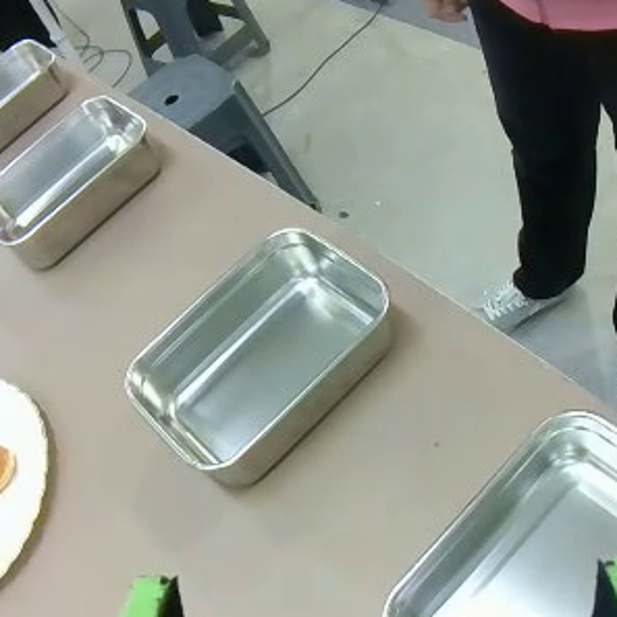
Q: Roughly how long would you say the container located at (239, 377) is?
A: 18.9 cm
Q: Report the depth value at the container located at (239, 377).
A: 57.8 cm
